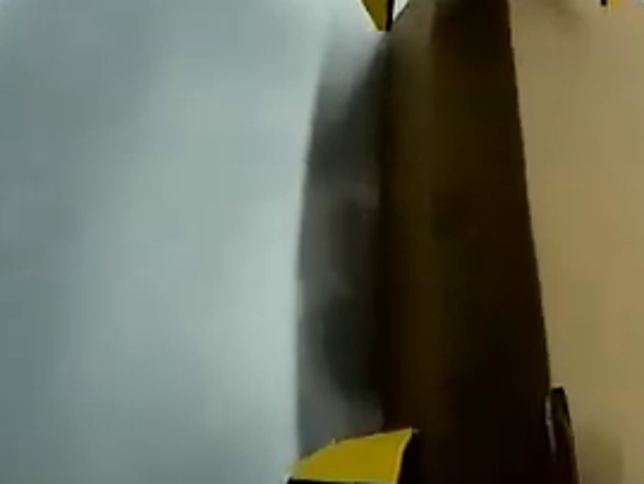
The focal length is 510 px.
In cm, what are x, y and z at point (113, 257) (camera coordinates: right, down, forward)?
(-9.0, 0.7, 20.0)

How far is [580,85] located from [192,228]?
0.17 meters

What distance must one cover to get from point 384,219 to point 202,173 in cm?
8.9

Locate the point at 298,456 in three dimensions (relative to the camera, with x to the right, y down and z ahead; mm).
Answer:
(-16, 86, 196)

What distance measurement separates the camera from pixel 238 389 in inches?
7.83

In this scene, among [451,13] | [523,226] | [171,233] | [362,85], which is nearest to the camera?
[523,226]

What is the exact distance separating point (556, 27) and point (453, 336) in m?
0.12

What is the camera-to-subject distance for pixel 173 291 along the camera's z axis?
20.4 centimetres

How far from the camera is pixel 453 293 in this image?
0.15 m

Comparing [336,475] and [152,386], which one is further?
[152,386]

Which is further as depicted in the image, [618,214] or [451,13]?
[451,13]

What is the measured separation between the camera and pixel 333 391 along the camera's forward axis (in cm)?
20.9

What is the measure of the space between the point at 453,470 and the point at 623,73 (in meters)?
0.17

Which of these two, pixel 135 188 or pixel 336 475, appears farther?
pixel 135 188

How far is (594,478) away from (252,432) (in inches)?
5.33

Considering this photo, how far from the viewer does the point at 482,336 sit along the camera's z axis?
12.9cm

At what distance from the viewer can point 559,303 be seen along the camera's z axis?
11.2 cm

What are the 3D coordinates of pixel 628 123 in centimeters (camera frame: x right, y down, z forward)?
(11.6, -4.7, 16.4)

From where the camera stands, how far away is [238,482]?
186mm

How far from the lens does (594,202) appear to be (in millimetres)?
137

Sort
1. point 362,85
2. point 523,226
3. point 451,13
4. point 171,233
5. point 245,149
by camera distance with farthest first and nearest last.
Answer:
point 362,85 > point 245,149 > point 171,233 > point 451,13 > point 523,226

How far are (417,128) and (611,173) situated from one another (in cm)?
7.6

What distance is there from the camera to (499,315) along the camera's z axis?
0.406 feet
